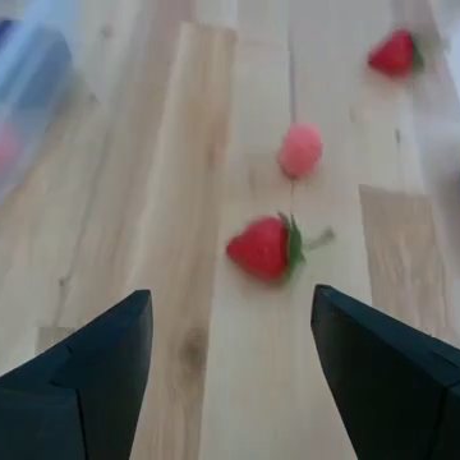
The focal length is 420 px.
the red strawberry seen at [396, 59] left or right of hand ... Right.
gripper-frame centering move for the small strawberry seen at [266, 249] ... Right: 0.027 m, down: 0.024 m.
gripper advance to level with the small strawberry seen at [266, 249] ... 0.098 m.
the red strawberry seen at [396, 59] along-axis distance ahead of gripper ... 0.243 m.
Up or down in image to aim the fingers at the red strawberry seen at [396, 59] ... Up.
